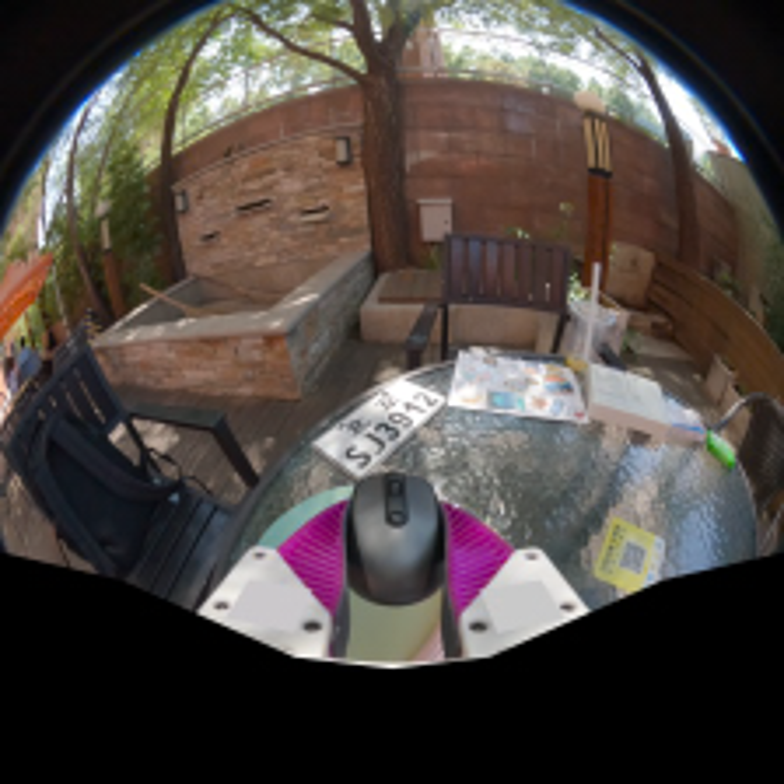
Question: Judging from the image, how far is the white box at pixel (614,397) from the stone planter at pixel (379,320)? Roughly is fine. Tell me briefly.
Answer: About 74 inches.

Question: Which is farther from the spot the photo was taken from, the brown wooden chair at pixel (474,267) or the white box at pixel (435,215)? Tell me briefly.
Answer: I think the white box.

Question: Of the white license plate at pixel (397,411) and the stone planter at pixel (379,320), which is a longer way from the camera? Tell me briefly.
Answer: The stone planter is further away.

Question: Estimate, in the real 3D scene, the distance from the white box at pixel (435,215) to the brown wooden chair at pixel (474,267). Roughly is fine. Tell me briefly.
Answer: Roughly 83 inches in a straight line.

